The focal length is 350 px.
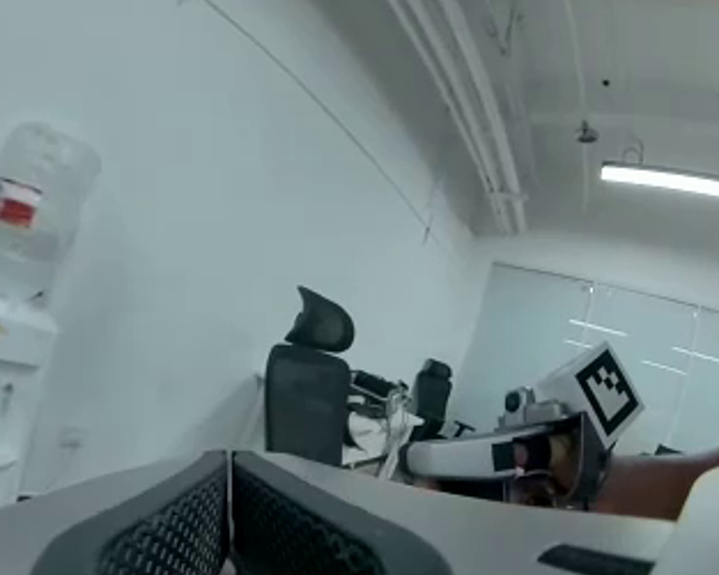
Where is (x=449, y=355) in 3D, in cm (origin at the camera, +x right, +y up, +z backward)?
(103.1, -75.8, -410.4)

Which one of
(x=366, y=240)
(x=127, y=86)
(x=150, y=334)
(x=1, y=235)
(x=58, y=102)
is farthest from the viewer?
(x=366, y=240)

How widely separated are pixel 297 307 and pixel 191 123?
108.5cm

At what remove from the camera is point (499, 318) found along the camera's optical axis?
13.341 feet

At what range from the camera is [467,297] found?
13.848 feet

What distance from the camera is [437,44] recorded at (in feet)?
6.310

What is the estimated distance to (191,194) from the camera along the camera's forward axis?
1.211m

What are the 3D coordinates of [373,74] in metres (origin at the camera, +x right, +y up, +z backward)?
(0.169, 1.413, -2.193)

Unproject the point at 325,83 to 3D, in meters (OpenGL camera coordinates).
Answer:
(-0.130, 1.130, -1.793)

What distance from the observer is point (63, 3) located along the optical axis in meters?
0.638

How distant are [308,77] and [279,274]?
106.7cm

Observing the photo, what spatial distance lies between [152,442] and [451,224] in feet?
11.075

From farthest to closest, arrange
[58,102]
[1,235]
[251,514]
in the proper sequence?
1. [58,102]
2. [1,235]
3. [251,514]

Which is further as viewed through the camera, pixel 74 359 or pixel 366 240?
pixel 366 240

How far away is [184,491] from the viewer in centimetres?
7.5

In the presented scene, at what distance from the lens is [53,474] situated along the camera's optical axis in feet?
2.822

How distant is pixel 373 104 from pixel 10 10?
2070 millimetres

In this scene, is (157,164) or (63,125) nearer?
(63,125)

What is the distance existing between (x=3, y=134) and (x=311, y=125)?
4.728ft

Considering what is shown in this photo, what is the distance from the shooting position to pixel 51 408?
843 millimetres

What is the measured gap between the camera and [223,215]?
1.365m

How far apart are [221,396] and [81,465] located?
71.1cm
